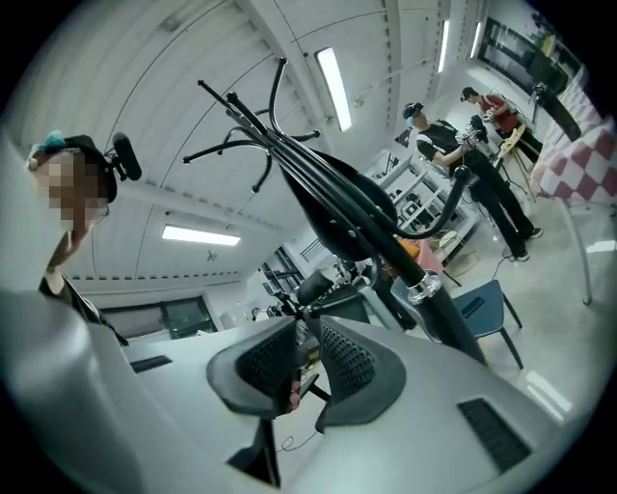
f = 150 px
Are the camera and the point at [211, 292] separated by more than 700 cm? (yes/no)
No.
